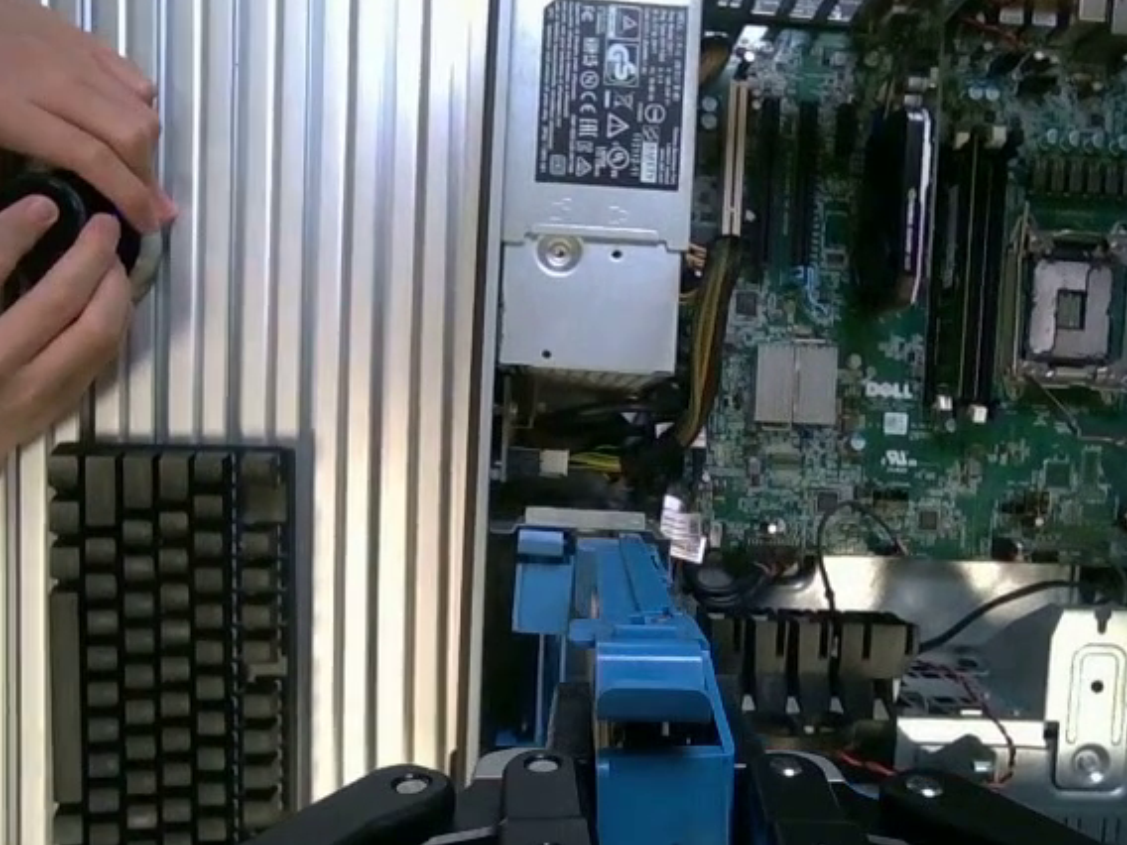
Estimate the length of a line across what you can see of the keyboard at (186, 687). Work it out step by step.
True size ≈ 12.3 cm
Opposite edges: (52, 689), (293, 686)
Apparent size = √((293 − 52)² + (689 − 686)²) = 241 px
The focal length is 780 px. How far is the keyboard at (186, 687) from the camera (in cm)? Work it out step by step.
Distance = focal length × true size / apparent size = 780 × 12.3 / 241 = 39.8 cm
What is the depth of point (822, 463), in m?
0.433
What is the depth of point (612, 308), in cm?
27.8
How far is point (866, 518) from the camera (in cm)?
43.6
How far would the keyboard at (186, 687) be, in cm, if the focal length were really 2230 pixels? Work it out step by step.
Distance = focal length × true size / apparent size = 2230 × 12.3 / 241 = 113.8 cm
